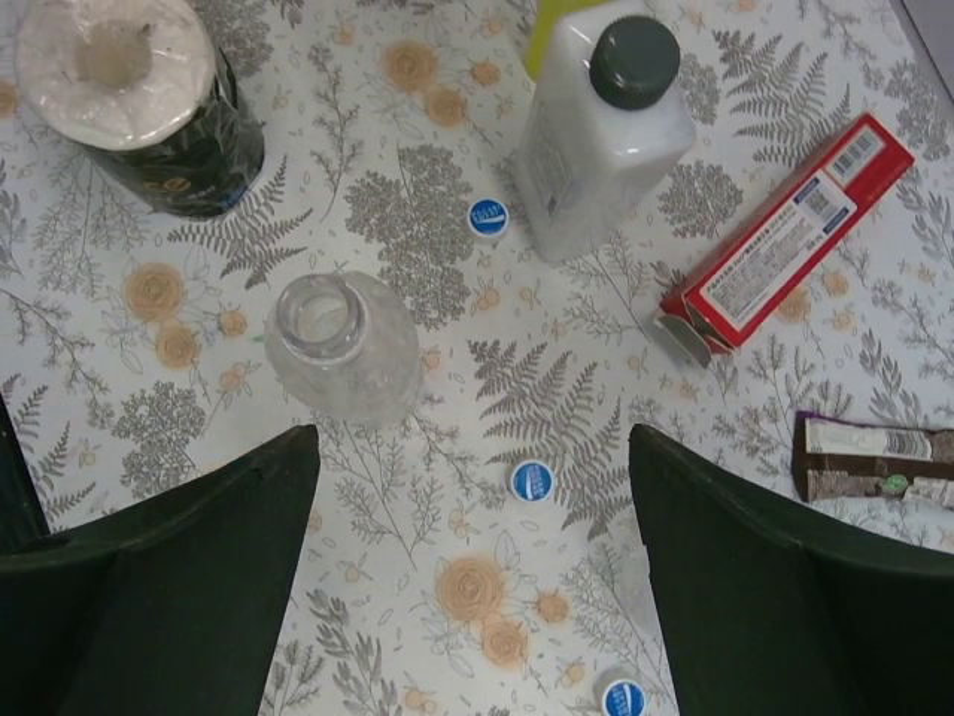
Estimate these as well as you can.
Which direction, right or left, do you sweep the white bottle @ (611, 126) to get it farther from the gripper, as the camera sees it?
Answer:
right
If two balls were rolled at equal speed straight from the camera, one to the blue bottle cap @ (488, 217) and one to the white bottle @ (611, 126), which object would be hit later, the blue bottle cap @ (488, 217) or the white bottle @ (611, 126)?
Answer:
the blue bottle cap
